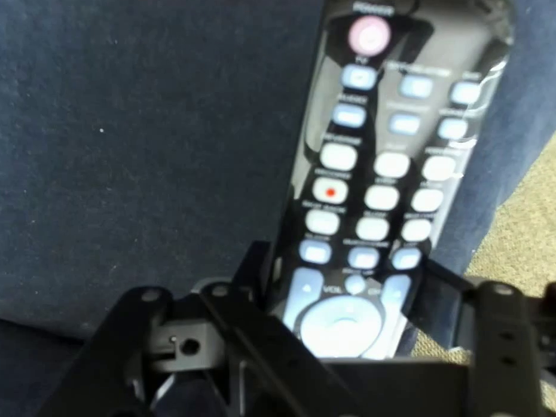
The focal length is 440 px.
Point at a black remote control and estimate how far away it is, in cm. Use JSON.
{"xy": [414, 44], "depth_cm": 10.2}
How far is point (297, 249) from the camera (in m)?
0.127
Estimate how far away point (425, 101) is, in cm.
10.8
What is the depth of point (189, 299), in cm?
12.0
